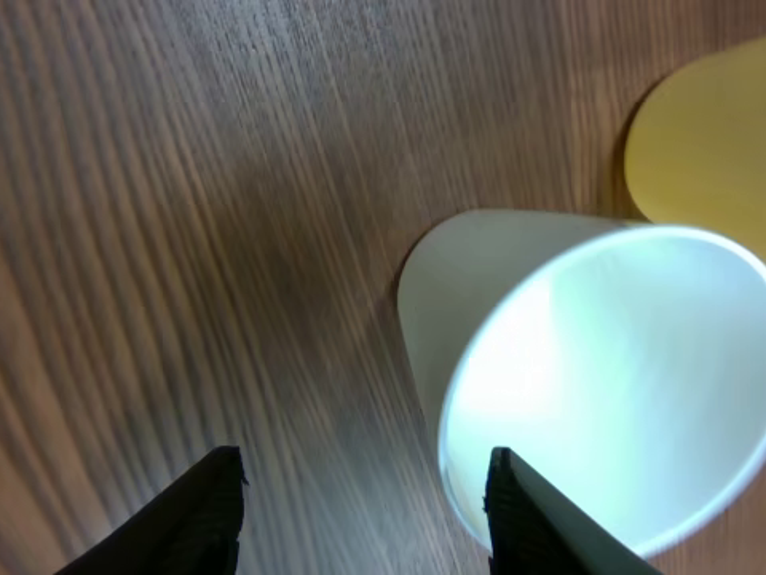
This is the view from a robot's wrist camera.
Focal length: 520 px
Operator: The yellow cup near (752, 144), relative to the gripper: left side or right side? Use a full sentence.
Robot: To center on the yellow cup near (752, 144), the arm must translate right.
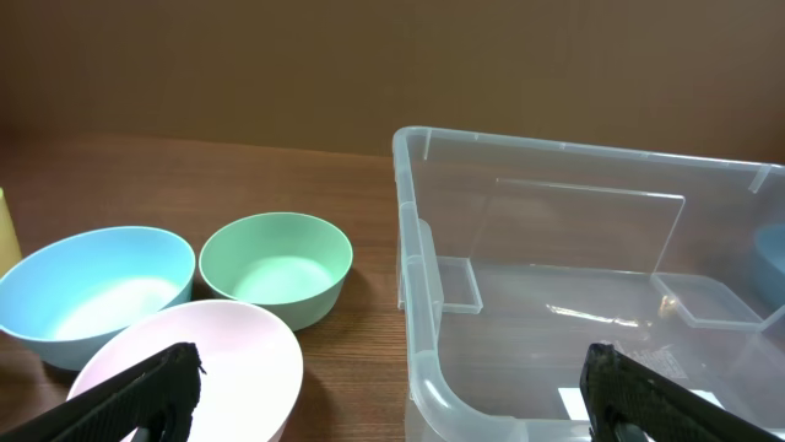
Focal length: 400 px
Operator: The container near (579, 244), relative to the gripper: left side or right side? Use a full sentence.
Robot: To center on the container near (579, 244), the arm must translate right.
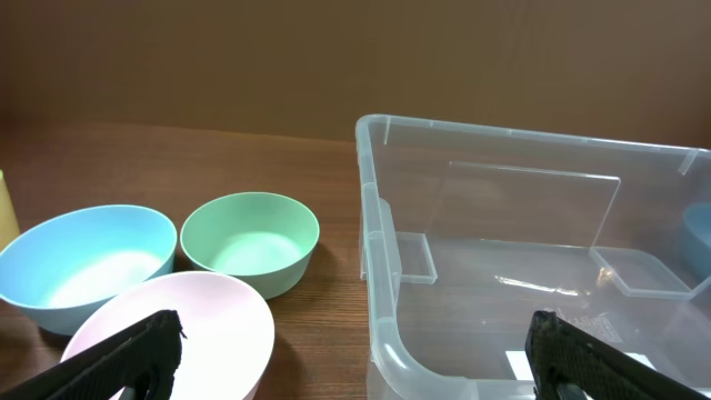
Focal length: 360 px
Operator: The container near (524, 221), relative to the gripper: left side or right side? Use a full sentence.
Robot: To center on the container near (524, 221), the arm must translate right.
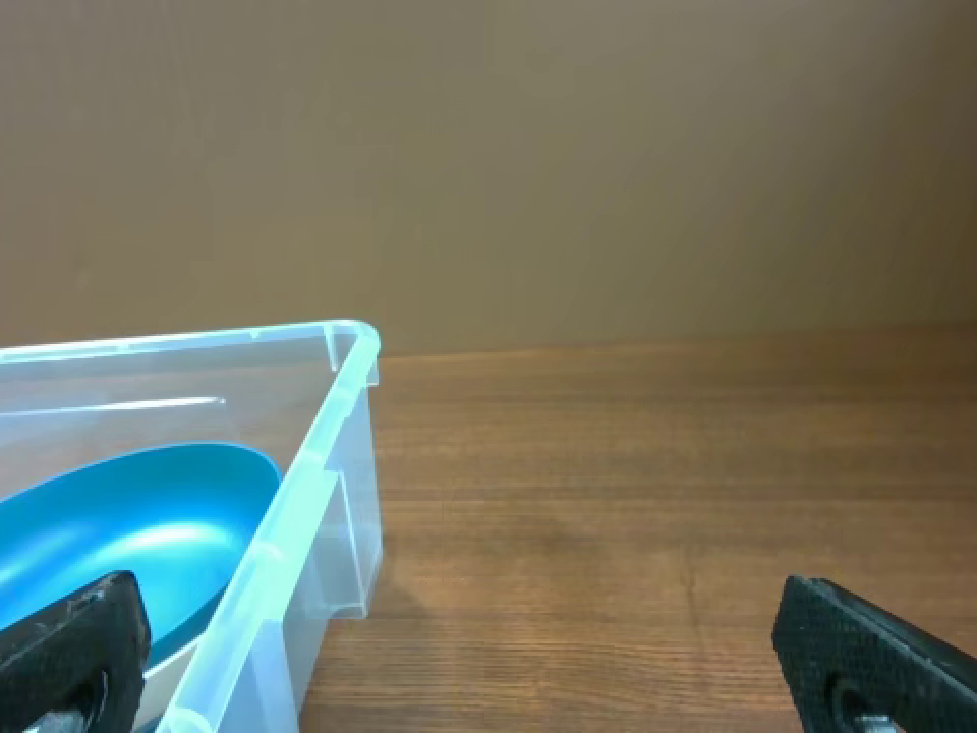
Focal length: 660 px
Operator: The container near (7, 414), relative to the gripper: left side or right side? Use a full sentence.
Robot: To center on the container near (7, 414), the arm must translate left.
